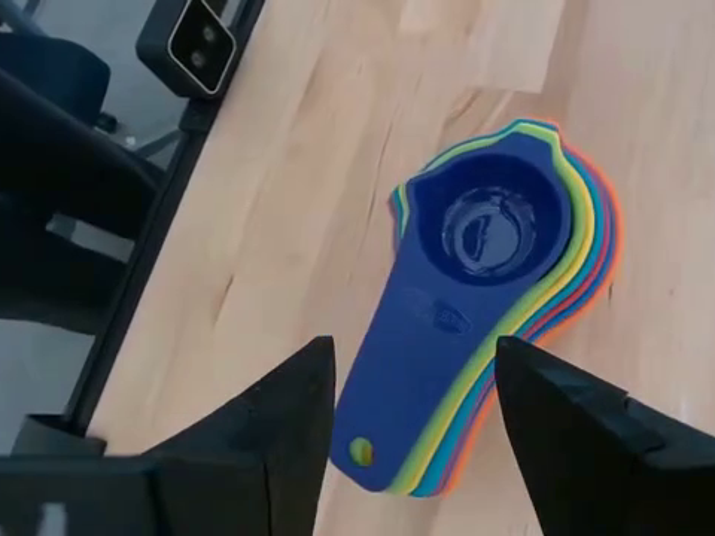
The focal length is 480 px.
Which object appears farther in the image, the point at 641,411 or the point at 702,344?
the point at 702,344

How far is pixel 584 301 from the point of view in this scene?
0.535ft

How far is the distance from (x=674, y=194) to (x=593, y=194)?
84 millimetres

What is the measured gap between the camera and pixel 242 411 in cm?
7.0

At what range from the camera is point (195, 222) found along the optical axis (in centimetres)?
29.8

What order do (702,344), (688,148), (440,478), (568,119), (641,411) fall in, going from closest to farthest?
(641,411)
(440,478)
(702,344)
(688,148)
(568,119)

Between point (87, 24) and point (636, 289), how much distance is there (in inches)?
80.32

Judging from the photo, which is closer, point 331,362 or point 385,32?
point 331,362

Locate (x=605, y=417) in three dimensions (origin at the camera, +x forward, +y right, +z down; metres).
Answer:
(0.067, 0.035, 0.021)

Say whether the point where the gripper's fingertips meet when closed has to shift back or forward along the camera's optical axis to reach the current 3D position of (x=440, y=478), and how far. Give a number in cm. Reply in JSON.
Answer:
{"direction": "forward", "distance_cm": 5.7}

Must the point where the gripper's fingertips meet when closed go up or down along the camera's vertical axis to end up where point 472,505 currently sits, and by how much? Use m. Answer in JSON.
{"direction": "down", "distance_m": 0.083}

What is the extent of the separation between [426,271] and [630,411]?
0.103 m

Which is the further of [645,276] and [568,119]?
[568,119]

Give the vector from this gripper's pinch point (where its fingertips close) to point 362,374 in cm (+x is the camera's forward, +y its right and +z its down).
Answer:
(6.2, -1.3, 1.8)

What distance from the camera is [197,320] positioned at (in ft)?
0.909

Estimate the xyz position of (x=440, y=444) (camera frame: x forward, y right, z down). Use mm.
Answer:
(162, 28, 59)

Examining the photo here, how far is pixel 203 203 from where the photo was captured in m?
0.301

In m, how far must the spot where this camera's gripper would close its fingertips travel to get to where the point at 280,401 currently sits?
0.044

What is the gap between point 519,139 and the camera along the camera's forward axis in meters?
0.173

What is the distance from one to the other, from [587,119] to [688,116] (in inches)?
1.78

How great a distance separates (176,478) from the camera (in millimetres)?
37

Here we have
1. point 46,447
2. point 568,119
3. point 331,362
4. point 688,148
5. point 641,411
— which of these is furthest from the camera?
point 46,447

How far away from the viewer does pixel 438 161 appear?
18.4cm

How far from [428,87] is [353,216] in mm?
87

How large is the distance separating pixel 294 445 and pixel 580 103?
24.1 centimetres

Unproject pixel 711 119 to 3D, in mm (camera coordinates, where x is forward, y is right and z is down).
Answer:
(222, 168, -70)

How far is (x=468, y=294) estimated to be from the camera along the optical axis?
0.162 m
